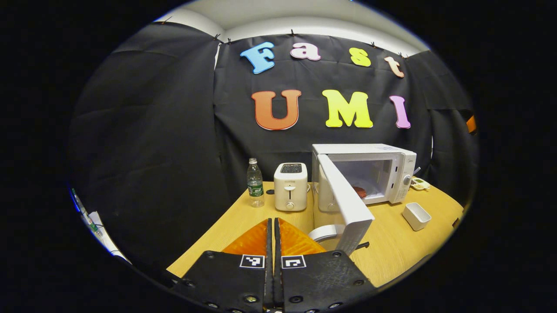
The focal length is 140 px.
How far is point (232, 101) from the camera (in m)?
0.780
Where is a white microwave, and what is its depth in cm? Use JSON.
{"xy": [368, 168], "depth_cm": 55.0}
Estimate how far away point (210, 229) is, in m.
0.357
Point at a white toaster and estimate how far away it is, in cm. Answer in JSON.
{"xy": [290, 173], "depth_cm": 48.3}
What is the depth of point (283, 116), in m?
0.799
